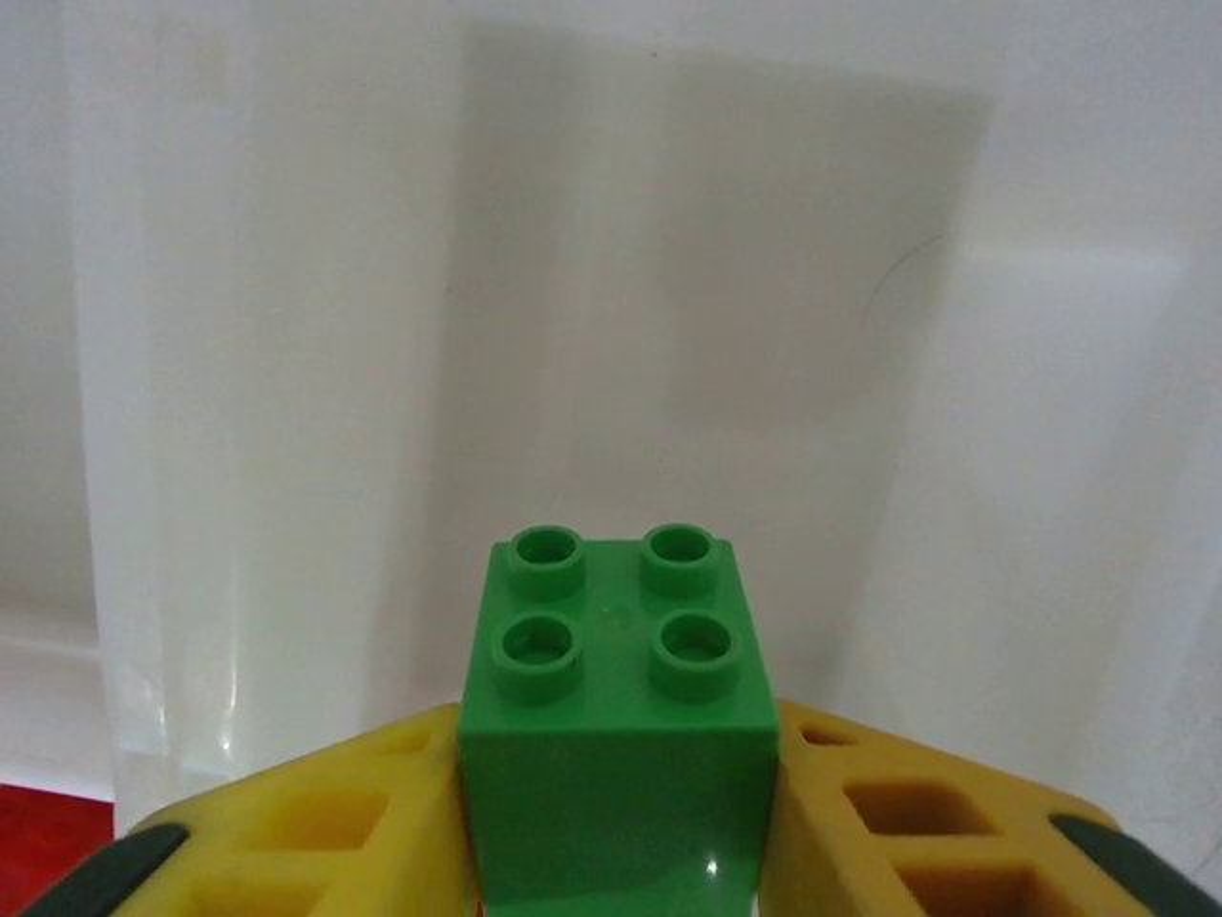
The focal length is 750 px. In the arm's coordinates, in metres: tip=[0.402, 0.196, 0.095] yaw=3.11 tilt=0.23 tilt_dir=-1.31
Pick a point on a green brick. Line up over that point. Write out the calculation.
Green brick: at (621, 736)
Spot straight below the gripper: (614, 744)
Gap right in the image ≈ 0.002 m
Gap up in the image ≈ 0.013 m
Image right, in the arm's axes = (cos(yaw), sin(yaw)) = (cos(3.11), sin(3.11)) = (-1.000, 0.032)
Image up, in the arm's axes = (-sin(yaw), cos(yaw)) = (-0.032, -1.000)
Move = gap right * image right + gap up * image up = 0.002 * (-1.000, 0.032) + 0.013 * (-0.032, -1.000) = (-0.002, -0.013) m
Target = tip + move = (0.402, 0.196) + (-0.002, -0.013) = (0.400, 0.183) m
Length of the move = sqrt((-0.002)^2 + (-0.013)^2) = 0.013 m
Lined up before moving (within 0.02 m)? 0.013 < 0.02, so yes
